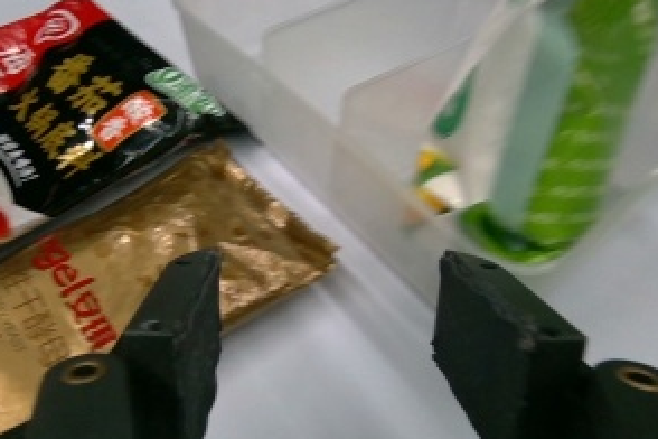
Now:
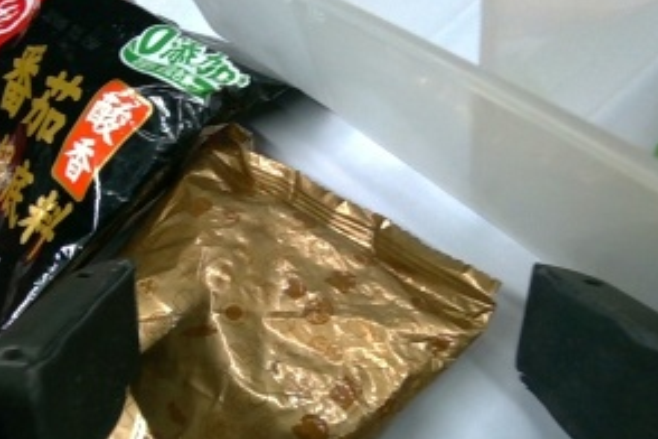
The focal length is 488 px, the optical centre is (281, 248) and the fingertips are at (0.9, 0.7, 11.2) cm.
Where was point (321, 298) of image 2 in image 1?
[251, 239]
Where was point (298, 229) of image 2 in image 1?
[248, 206]
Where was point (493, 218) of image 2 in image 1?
[338, 211]
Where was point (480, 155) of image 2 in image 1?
[334, 173]
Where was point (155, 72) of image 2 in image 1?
[168, 93]
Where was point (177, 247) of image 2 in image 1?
[177, 194]
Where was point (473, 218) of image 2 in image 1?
[328, 215]
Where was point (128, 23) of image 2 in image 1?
[153, 61]
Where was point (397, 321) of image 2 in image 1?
[288, 259]
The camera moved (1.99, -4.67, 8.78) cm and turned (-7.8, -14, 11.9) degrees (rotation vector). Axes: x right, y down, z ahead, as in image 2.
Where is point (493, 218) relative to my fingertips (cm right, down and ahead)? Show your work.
Same point in image 1: (338, 211)
Lens distortion: small
Corrected for the turn = (338, 211) rotated by (7.8, 14, -11.9) degrees = (450, 114)
Parallax in y = 114 - 218 = -104 px
Pixels from centre = 114 - 248 = -134 px
Depth = (focal length × move down - pixels from centre × move ahead) / parallax = (488 × (-4.67) - (-134) × 8.78) / (-104) = (-2278.96 - (-1176.52)) / (-104) = -1102.44 / (-104) = 10.6 cm
Right of the camera = (x - centre x) × depth / focal length = (493 - 281) × 10.6 / 488 = 4.6 cm
Down from the camera = (y - centre y) × depth / focal length = (218 - 248) × 10.6 / 488 = -0.7 cm
Offset = (right, down, depth) - fingertips = (4.6, -0.7, 10.6) - (0.9, 0.7, 11.2) = (3.7, -1.4, -0.6) cm
Would closing now pinch that exact spot? maybe
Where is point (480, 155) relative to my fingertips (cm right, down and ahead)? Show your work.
Same point in image 1: (334, 173)
Lens distortion: small
Corrected for the turn = (334, 173) rotated by (7.8, 14, -11.9) degrees = (438, 74)
Parallax in y = 74 - 155 = -81 px
Pixels from centre = 74 - 248 = -174 px
Depth = (focal length × move down - pixels from centre × move ahead) / parallax = (488 × (-4.67) - (-174) × 8.78) / (-81) = (-2278.96 - (-1527.72)) / (-81) = -751.24 / (-81) = 9.3 cm
Right of the camera = (x - centre x) × depth / focal length = (480 - 281) × 9.3 / 488 = 3.8 cm
Down from the camera = (y - centre y) × depth / focal length = (155 - 248) × 9.3 / 488 = -1.8 cm
Offset = (right, down, depth) - fingertips = (3.8, -1.8, 9.3) - (0.9, 0.7, 11.2) = (2.9, -2.5, -1.9) cm
Would closing now pinch that exact spot? no
